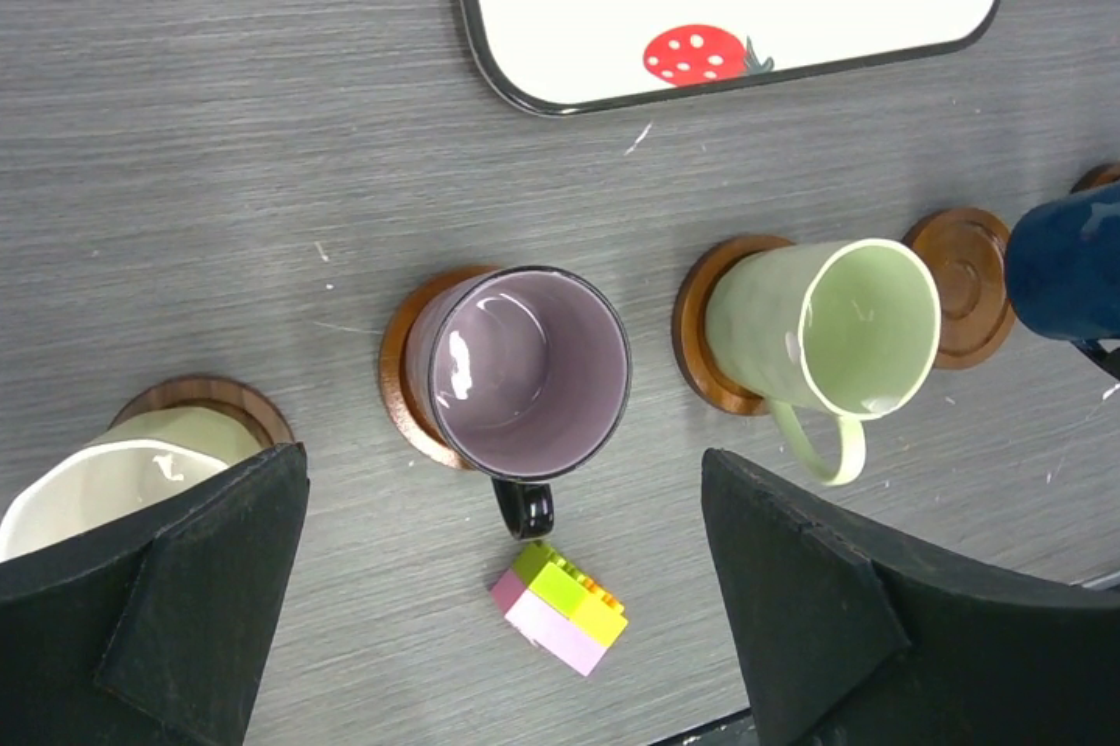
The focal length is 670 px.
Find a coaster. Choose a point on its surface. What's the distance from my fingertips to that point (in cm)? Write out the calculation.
Where the fingertips would meet: at (501, 458), depth ≈ 14.9 cm
Coaster: at (955, 240), depth ≈ 44.4 cm
Forward = object depth − fingertip depth = 44.4 − 14.9 = 29.5 cm
Right of the fingertips ≈ 29.8 cm
Down from the fingertips ≈ -10.9 cm
Total distance = √(forward² + right² + down²) = √(29.5² + 29.8² + (-10.9)²) = 43.3 cm
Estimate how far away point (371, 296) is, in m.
0.346
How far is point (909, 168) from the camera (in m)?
0.438
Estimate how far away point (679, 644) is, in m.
0.428
